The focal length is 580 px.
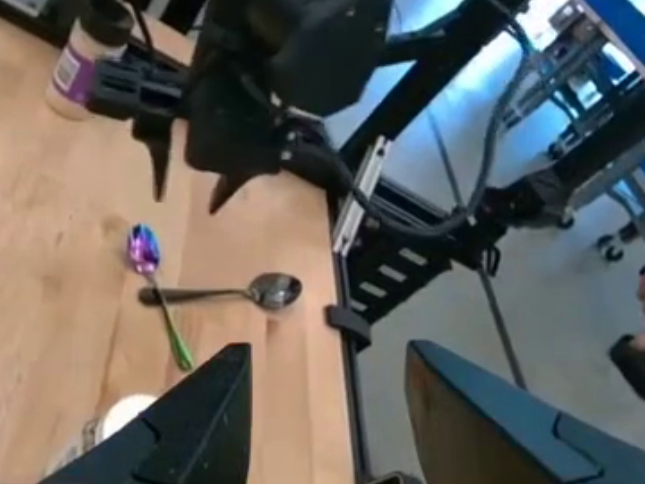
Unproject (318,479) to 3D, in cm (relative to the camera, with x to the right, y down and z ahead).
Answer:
(-0.4, 19.3, 46.6)

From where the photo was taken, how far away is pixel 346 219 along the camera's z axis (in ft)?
2.329

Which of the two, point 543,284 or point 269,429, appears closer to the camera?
point 269,429

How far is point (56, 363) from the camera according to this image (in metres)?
0.386

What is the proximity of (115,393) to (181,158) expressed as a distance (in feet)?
0.967

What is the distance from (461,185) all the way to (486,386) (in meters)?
3.397

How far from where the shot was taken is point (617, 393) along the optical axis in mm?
3011

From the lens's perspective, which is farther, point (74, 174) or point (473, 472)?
point (74, 174)

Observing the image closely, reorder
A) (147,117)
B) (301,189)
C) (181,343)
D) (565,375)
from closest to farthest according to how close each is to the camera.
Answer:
1. (147,117)
2. (181,343)
3. (301,189)
4. (565,375)

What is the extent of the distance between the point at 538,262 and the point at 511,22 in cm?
307.4

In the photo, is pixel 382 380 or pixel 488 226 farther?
pixel 382 380

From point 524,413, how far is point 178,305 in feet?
1.446

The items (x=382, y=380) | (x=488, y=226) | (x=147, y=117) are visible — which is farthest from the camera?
(x=382, y=380)

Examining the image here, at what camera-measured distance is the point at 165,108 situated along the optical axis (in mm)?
399

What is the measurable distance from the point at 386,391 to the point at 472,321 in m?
0.809

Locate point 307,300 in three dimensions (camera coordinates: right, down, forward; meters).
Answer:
(-0.017, 0.061, 0.605)

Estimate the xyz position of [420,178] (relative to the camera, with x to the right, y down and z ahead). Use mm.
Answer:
(500, -329, 3091)

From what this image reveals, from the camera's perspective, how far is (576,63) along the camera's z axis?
168.80 inches

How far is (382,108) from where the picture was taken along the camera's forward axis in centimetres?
69.1

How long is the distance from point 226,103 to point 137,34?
0.370 meters

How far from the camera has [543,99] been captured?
4.455m

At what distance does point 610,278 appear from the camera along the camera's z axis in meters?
4.024

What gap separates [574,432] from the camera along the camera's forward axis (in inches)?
2.76
